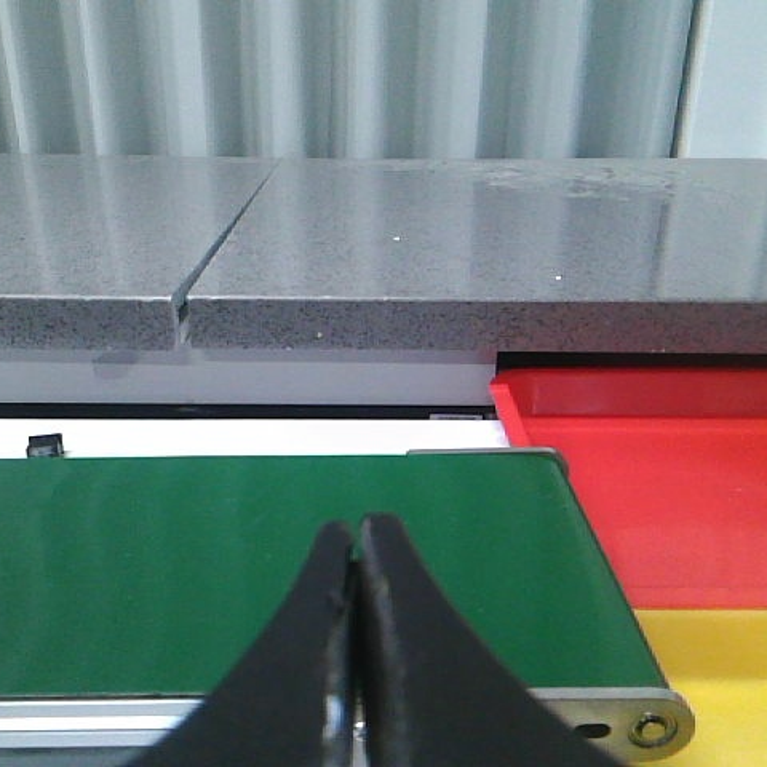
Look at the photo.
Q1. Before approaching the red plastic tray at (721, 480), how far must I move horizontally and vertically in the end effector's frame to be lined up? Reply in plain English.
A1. Go 22.3 cm right and 16.8 cm down.

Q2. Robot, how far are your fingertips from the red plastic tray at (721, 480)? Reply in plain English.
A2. The gap is 43.9 cm.

